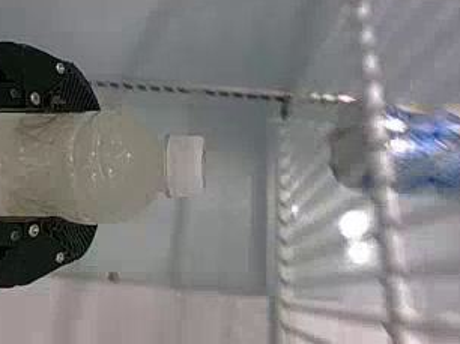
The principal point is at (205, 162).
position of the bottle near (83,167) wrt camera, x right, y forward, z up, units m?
(-0.051, 0.136, -0.002)

